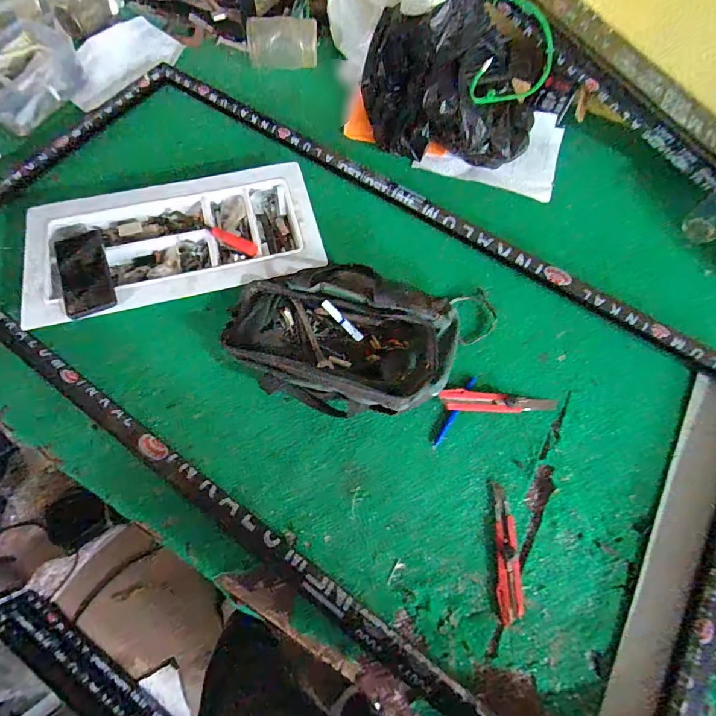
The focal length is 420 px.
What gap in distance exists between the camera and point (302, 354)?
2.288 ft

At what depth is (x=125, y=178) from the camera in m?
0.852

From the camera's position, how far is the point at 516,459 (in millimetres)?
659

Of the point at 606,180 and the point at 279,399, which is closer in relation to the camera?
the point at 279,399

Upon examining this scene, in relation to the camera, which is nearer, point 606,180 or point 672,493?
point 672,493

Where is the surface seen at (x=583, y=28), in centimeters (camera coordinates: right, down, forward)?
(43.2, -63.6, 79.4)

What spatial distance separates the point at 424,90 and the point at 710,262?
2.092 feet

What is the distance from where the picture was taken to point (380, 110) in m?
0.861

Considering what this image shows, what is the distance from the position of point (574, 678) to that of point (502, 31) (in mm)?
1076

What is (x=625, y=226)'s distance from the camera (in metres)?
1.007

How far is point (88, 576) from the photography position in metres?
1.114

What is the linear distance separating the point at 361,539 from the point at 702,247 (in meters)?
0.877

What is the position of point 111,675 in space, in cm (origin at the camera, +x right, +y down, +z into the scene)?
(-58.4, 74.5, 101.2)

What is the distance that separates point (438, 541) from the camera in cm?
61.5

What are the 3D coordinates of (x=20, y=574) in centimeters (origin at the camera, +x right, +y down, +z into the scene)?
(-87.2, 55.5, 108.9)

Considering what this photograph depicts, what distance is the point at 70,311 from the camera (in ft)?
2.179

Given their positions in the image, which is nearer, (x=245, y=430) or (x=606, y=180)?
(x=245, y=430)

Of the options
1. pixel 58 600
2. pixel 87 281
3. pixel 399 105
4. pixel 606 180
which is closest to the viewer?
pixel 87 281

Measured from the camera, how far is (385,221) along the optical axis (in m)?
0.830

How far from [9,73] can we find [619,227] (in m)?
1.412

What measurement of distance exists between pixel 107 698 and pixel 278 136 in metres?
1.331

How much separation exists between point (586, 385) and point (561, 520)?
0.722ft

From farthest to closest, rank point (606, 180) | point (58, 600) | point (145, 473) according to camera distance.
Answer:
point (58, 600), point (606, 180), point (145, 473)
